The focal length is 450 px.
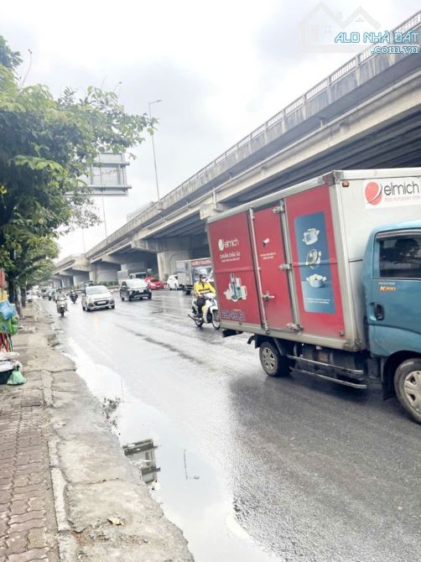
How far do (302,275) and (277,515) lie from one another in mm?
3502

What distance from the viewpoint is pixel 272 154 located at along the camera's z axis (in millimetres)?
27109

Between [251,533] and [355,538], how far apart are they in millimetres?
719

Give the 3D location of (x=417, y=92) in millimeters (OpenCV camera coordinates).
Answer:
(7551, -6877, 16328)

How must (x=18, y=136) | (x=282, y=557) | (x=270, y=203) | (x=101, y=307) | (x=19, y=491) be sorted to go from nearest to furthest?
(x=282, y=557)
(x=19, y=491)
(x=18, y=136)
(x=270, y=203)
(x=101, y=307)

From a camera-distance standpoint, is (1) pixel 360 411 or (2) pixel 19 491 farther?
(1) pixel 360 411

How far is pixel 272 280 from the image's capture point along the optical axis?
6980 millimetres

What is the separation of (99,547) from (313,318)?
401 centimetres

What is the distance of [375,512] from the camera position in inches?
130

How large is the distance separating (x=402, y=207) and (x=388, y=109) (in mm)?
13967

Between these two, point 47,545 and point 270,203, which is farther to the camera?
point 270,203

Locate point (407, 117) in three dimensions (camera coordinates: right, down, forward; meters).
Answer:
(7.77, -6.48, 17.67)

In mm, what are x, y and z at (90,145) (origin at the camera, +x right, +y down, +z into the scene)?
(-1668, -1890, 6238)

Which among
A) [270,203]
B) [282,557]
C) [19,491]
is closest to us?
[282,557]

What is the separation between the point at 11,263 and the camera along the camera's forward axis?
11484 millimetres

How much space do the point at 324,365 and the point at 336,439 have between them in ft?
5.02

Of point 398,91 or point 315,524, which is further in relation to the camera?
point 398,91

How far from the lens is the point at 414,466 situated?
3908 millimetres

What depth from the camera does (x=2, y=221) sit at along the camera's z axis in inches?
255

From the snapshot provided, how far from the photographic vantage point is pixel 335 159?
77.4 feet

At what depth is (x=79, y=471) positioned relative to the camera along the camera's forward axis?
4.33 m

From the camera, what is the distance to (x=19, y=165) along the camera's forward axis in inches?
216

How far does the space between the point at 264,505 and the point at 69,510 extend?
154cm
